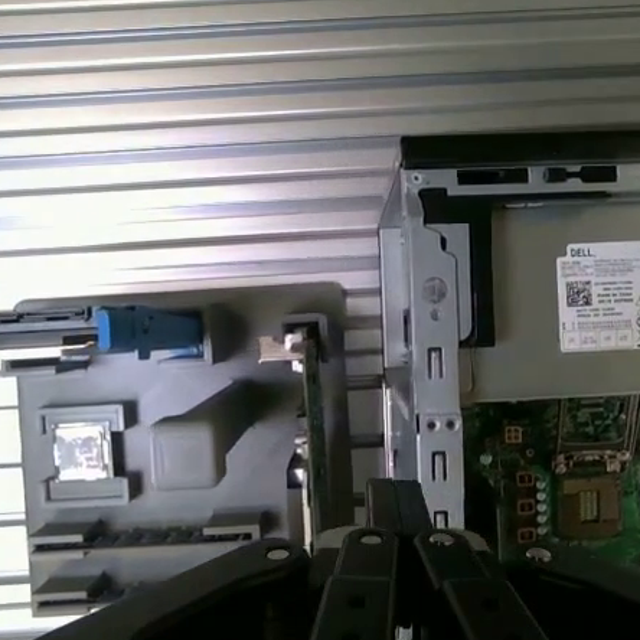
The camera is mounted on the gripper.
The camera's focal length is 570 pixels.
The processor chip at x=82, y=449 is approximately 0.04 metres in width.
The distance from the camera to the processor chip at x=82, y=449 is 0.36 metres.
